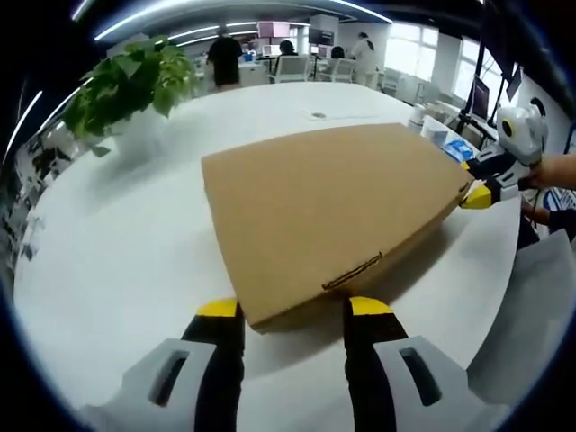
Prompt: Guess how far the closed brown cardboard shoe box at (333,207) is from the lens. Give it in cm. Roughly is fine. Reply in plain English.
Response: The closed brown cardboard shoe box at (333,207) appears at a camera distance of 12 cm.

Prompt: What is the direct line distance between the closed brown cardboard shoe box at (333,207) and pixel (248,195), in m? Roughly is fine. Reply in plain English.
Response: The distance separating the closed brown cardboard shoe box at (333,207) and pixel (248,195) is roughly 0.06 m.

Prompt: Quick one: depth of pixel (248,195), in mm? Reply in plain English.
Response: From where the picture was taken, pixel (248,195) is about 125 mm away.

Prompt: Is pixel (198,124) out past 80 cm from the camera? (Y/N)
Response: N.

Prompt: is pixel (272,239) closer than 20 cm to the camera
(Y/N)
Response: Y.

